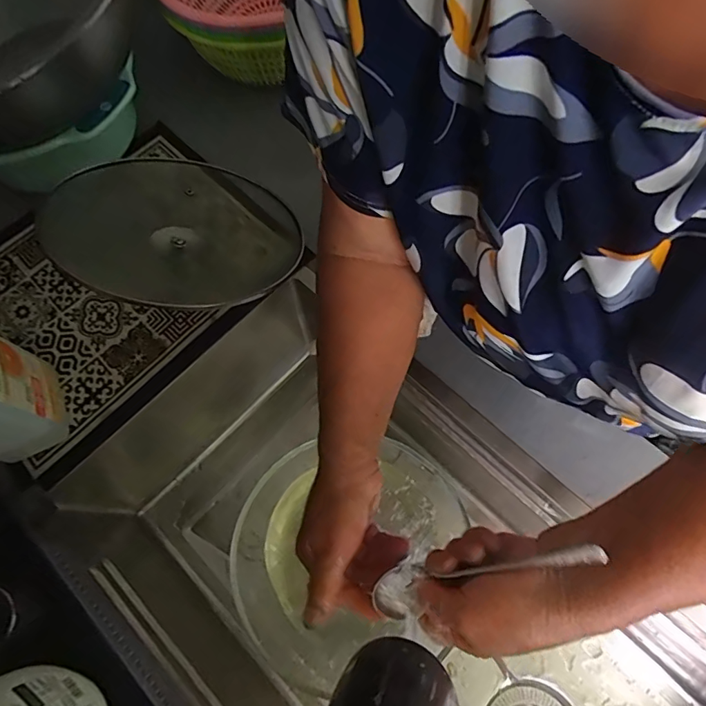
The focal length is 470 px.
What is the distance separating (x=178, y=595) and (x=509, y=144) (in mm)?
644

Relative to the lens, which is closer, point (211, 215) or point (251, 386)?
point (211, 215)

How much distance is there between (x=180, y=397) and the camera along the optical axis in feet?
1.760

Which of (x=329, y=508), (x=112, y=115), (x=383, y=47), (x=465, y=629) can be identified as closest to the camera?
(x=383, y=47)

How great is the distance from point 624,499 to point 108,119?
0.612m

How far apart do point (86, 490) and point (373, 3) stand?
20.72 inches

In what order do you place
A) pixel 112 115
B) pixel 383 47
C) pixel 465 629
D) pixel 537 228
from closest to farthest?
pixel 383 47 → pixel 537 228 → pixel 465 629 → pixel 112 115

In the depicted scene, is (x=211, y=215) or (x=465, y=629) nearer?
(x=465, y=629)

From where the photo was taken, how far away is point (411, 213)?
0.283 m

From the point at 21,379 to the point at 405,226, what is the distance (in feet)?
1.249

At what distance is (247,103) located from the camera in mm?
631

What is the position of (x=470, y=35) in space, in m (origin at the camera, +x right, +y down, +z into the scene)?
(0.047, -0.126, 0.185)

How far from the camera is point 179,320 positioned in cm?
52.5

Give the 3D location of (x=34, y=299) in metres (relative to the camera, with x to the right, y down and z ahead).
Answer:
(-0.374, -0.063, 0.548)

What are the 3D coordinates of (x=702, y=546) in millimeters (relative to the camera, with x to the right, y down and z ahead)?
(194, 107, 258)

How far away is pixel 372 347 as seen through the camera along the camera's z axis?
1.238 ft

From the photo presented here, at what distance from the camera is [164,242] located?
511 millimetres

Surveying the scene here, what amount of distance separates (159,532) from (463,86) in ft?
2.099

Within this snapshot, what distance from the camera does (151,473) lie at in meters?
0.598

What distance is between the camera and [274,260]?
0.532 m

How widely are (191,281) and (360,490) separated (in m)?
0.282

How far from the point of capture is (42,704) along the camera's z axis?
1.034 feet
